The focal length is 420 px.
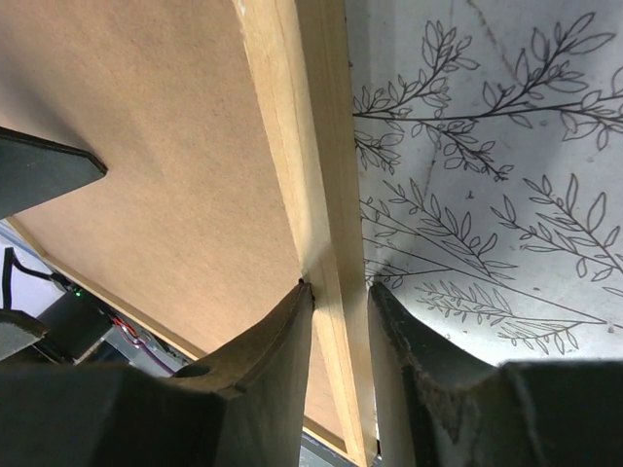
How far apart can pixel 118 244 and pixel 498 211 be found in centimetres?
25.5

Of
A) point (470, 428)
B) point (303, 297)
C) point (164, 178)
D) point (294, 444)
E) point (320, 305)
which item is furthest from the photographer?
point (164, 178)

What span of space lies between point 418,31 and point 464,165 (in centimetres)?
3.0

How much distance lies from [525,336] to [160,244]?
0.186 m

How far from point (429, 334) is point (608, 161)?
0.162ft

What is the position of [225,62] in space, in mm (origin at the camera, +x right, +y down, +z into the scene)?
(-21, -43, 108)

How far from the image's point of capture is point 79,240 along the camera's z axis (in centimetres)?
34.1

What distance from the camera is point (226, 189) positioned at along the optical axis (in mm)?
150

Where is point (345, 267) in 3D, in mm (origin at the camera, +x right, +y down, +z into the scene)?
(11, 11, 132)

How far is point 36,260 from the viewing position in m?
0.596

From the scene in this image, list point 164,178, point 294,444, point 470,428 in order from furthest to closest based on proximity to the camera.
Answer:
1. point 164,178
2. point 294,444
3. point 470,428

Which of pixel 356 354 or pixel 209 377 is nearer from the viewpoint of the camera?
pixel 209 377

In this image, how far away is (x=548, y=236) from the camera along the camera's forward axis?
9.1 cm

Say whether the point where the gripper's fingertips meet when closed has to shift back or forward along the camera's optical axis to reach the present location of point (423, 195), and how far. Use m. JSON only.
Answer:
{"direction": "back", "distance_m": 0.044}

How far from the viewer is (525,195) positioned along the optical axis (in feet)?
0.286

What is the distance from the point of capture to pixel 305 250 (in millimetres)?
131

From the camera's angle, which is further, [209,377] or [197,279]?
[197,279]

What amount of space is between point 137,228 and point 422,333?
0.190 meters

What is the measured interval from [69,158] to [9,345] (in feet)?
0.295

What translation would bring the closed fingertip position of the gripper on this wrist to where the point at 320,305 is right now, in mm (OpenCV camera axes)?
(-7, 6, 2)

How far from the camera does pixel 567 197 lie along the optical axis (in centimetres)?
8.2

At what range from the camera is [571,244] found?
0.088 meters

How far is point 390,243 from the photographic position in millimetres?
126

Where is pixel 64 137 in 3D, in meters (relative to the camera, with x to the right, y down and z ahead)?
(-0.117, -0.046, 0.210)

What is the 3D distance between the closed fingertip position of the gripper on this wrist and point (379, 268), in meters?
0.018

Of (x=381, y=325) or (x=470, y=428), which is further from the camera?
(x=381, y=325)

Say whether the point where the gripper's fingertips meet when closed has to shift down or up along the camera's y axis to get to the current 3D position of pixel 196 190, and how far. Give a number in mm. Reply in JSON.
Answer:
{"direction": "up", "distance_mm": 36}
